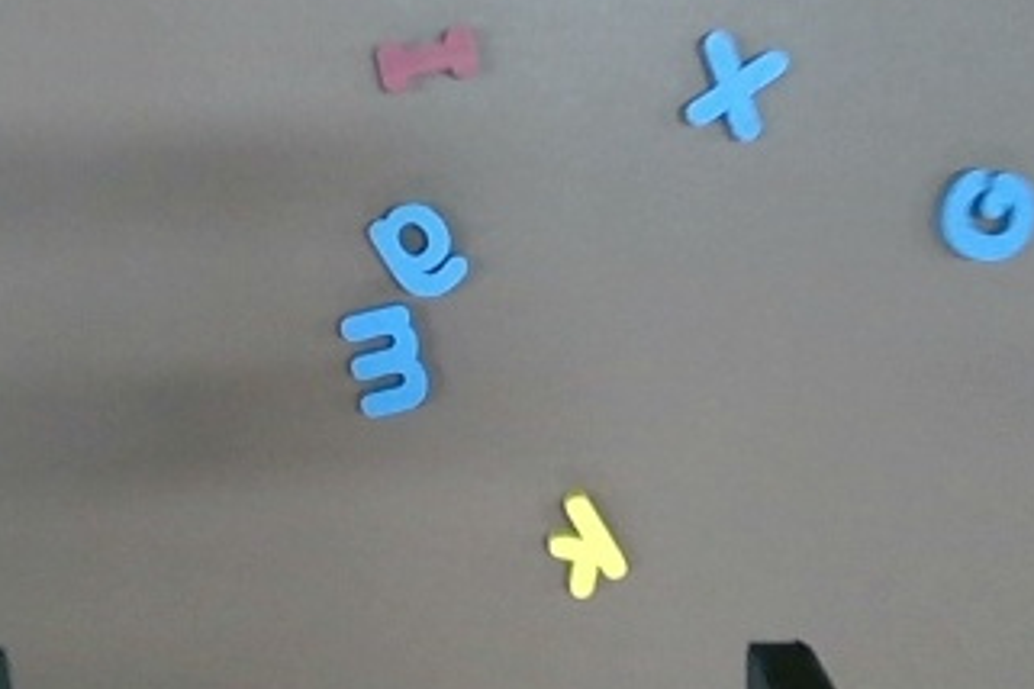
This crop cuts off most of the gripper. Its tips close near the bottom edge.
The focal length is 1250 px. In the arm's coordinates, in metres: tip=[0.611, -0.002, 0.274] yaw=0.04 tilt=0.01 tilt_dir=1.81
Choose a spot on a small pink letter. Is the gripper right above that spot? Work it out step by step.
Small pink letter: at (452, 53)
Going straight down, the gripper lands at: (427, 298)
Offset right in the image ≈ 0.010 m
Offset up in the image ≈ 0.085 m
Image right, in the arm's axes = (cos(yaw), sin(yaw)) = (cos(0.04), sin(0.04)) = (0.999, 0.040)
Image up, in the arm's axes = (-sin(yaw), cos(yaw)) = (-0.040, 0.999)
Move = offset right × image right + offset up × image up = 0.010 × (0.999, 0.040) + 0.085 × (-0.040, 0.999) = (0.007, 0.085) m
Target = tip + move = (0.611, -0.002) + (0.007, 0.085) = (0.618, 0.083) m
Length of the move = √(0.007² + 0.085²) = 0.085 m
Lined up (within 0.02 m)? 0.085 ≥ 0.02, so no
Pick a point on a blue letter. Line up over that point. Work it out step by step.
Blue letter: at (426, 272)
Going straight down, the gripper lands at: (427, 298)
Offset right in the image ≈ 0.000 m
Offset up in the image ≈ 0.009 m
Image right, in the arm's axes = (cos(yaw), sin(yaw)) = (cos(0.04), sin(0.04)) = (0.999, 0.040)
Image up, in the arm's axes = (-sin(yaw), cos(yaw)) = (-0.040, 0.999)
Move = offset right × image right + offset up × image up = 0.000 × (0.999, 0.040) + 0.009 × (-0.040, 0.999) = (0.000, 0.009) m
Target = tip + move = (0.611, -0.002) + (0.000, 0.009) = (0.611, 0.007) m
Length of the move = √(0.000² + 0.009²) = 0.009 m
Lined up before the move (within 0.02 m)? 0.009 < 0.02, so yes
